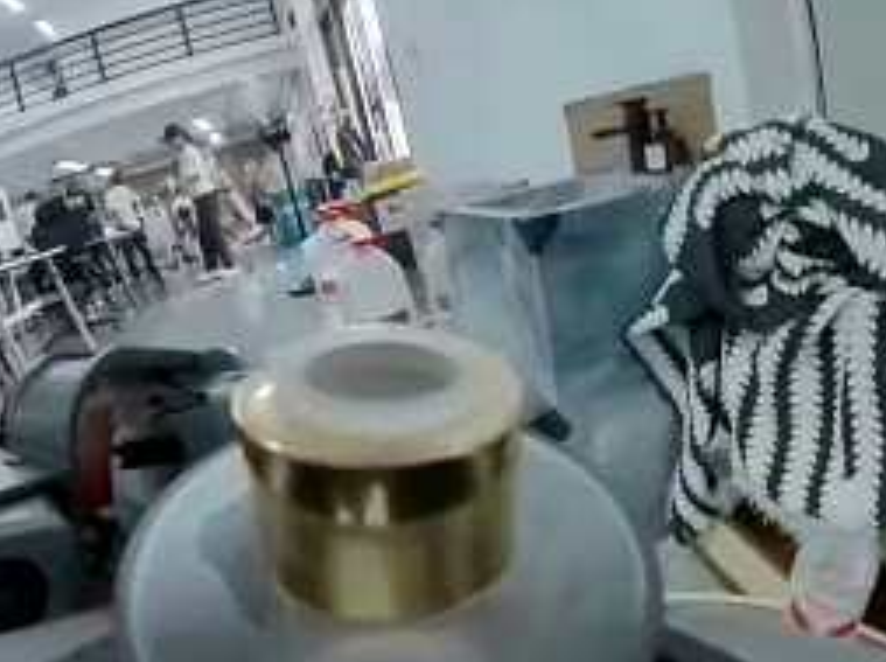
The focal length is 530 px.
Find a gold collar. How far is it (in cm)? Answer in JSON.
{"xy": [376, 481], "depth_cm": 6.1}
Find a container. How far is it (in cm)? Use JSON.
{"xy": [383, 653], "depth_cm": 6.7}
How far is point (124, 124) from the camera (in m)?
6.079
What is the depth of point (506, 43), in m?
1.755
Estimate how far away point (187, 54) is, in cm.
634.7
